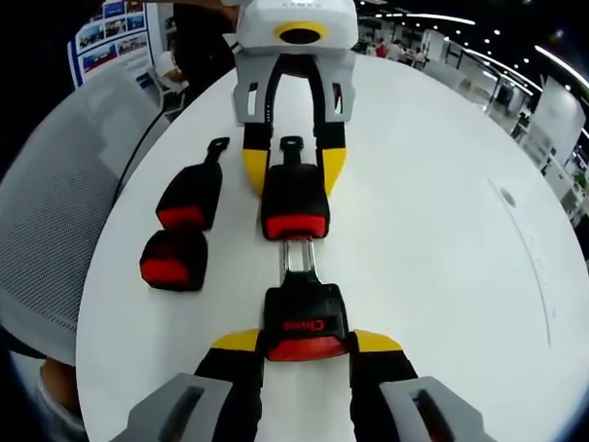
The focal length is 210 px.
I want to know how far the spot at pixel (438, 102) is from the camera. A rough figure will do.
19 in
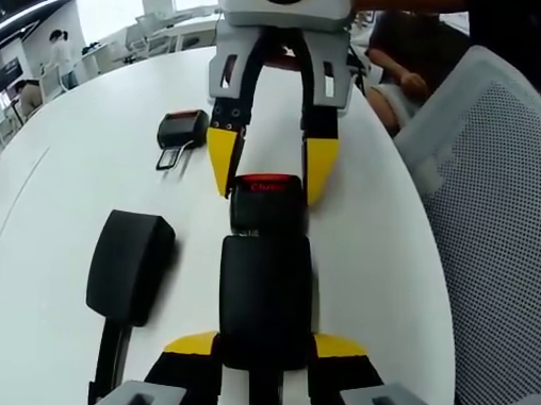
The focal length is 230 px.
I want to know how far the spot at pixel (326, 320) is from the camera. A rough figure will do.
5 in
